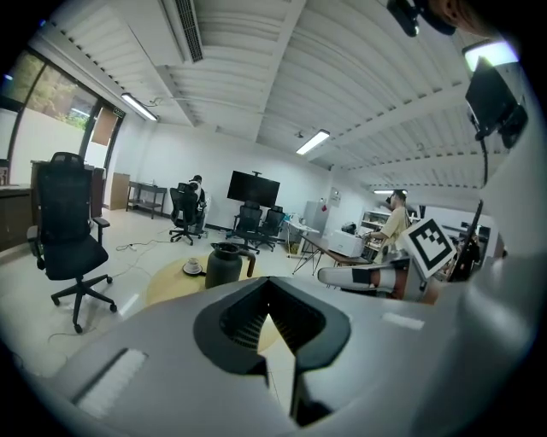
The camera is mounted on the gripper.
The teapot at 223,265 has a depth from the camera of 0.4 m.
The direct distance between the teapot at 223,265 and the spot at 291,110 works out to 2.7 m.
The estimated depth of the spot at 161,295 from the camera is 0.3 m.
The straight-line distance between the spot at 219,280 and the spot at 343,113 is 2.7 m.
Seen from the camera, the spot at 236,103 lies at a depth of 2.1 m.
